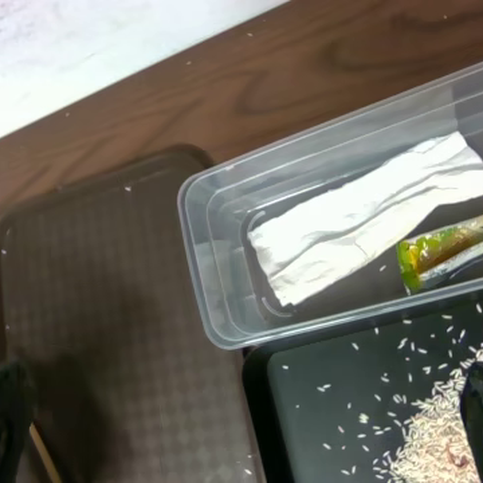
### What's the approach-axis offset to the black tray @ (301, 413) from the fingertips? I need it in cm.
about 20.6cm

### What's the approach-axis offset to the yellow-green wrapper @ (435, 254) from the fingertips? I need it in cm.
about 23.2cm

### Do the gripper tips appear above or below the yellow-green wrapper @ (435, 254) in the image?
below

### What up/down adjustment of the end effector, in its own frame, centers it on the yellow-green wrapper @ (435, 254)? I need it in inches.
down: 3.1in

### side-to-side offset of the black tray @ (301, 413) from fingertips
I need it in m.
right: 0.050m

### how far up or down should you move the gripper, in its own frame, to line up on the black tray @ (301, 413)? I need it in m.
down: 0.220m

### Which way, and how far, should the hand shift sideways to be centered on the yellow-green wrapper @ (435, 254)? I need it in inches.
right: 5.9in

